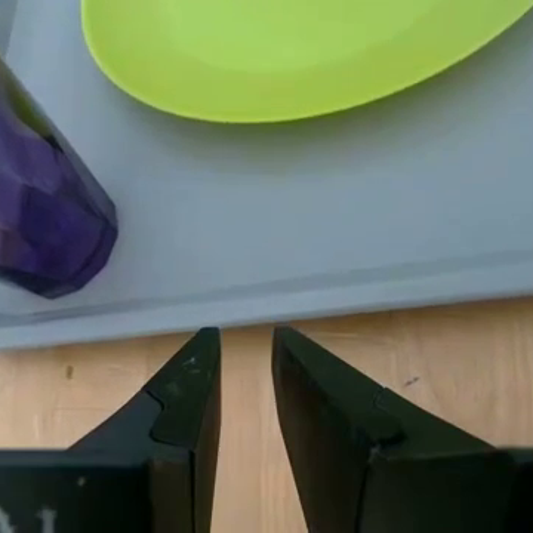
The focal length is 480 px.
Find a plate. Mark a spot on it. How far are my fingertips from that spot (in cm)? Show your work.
Where the fingertips would meet: pixel (248, 354), depth: about 11.0 cm
Plate: pixel (221, 59), depth: about 23.9 cm
Forward = object depth - fingertip depth = 23.9 - 11.0 = 12.9 cm
Right of the fingertips: about -0.1 cm
Down from the fingertips: about -12.4 cm
Distance = sqrt(forward^2 + right^2 + down^2) = sqrt(12.9^2 + (-0.1)^2 + (-12.4)^2) = 17.9 cm
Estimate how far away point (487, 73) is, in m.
0.20
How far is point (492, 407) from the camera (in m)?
0.15
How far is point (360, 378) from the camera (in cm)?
7.8
